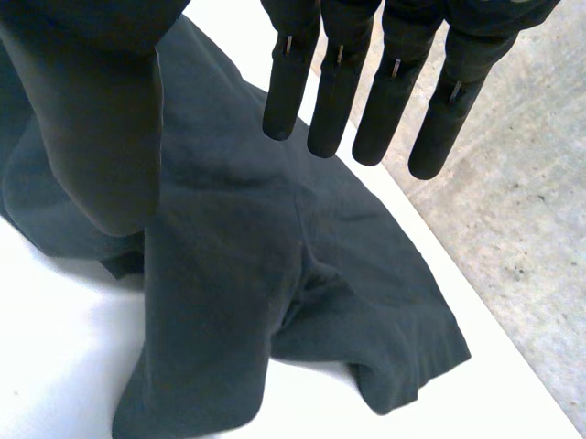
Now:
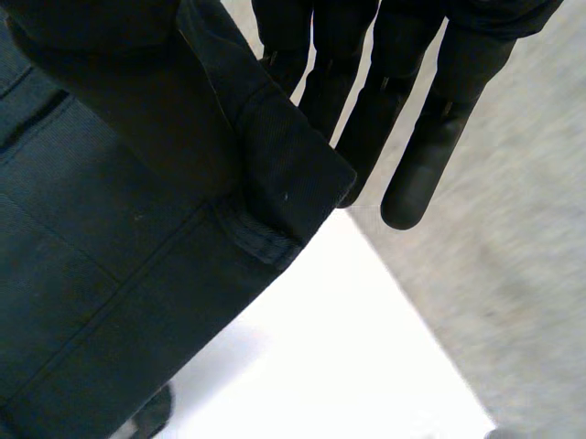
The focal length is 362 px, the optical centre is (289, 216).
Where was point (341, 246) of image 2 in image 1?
[454, 294]
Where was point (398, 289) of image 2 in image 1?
[516, 349]
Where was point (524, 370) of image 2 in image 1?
out of view
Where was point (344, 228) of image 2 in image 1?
[452, 274]
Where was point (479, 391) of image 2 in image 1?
out of view
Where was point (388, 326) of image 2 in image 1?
[517, 393]
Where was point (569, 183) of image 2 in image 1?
out of view
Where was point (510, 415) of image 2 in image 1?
out of view
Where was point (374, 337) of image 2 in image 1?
[506, 406]
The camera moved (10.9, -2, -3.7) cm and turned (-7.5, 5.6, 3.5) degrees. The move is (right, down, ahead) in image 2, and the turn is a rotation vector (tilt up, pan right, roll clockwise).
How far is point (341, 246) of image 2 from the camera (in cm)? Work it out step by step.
In image 1: (454, 294)
Lens distortion: small
Without the rotation = (454, 294) rotated by (7.5, -5.6, -3.5) degrees = (413, 235)
Parallax in x = 413 − 341 = 72 px
Pixels from centre = 413 − 289 = 124 px
Depth = (focal length × move right − pixels from centre × move ahead) ÷ parallax = (362 × 10.9 − 124 × (-3.7)) ÷ 72 = (3945.8 − (-458.8)) ÷ 72 = 4404.6 ÷ 72 = 61.2 cm
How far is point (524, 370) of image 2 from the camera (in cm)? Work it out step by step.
In image 1: out of view, so can't triangulate
Depth by eye ≈ 55.7 cm
